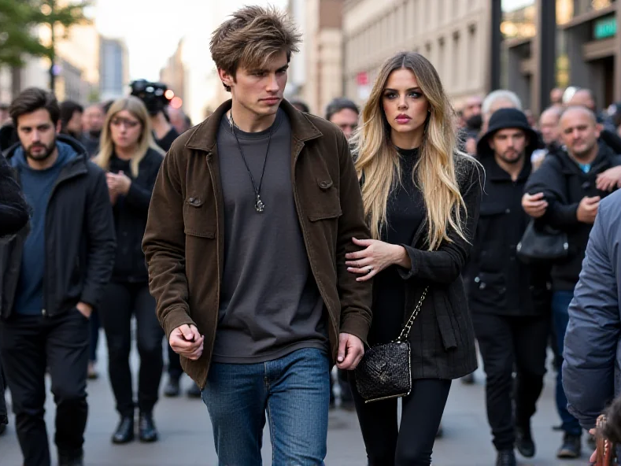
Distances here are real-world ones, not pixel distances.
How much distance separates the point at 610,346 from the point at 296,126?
1433 mm

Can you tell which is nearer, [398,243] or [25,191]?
[398,243]

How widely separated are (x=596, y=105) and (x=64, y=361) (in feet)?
32.9

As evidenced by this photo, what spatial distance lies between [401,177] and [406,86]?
37cm

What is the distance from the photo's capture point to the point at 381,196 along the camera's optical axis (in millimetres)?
7186

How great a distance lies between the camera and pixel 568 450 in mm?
10820

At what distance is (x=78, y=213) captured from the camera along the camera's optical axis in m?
9.88

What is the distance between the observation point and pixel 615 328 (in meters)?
5.55

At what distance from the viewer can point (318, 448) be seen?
604cm

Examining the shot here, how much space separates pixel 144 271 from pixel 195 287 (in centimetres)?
555

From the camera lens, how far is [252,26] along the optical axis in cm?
594

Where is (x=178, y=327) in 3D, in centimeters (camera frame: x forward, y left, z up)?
(599, 45, -32)

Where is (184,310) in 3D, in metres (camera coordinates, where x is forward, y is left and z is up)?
(6.09, 0.43, -0.27)

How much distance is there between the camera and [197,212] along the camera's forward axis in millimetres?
6117

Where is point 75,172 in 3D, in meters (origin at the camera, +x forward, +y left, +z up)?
(9.84, 1.30, 0.33)

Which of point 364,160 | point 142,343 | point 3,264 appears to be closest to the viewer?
point 364,160

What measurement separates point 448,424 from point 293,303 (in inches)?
259

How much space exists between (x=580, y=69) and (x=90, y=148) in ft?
72.6

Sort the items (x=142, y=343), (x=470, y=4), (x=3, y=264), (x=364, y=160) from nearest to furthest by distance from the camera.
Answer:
(x=364, y=160), (x=3, y=264), (x=142, y=343), (x=470, y=4)

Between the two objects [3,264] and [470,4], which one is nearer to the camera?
[3,264]

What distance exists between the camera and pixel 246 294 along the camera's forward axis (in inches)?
240

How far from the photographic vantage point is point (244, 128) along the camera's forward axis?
248 inches

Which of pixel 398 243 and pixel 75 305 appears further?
pixel 75 305
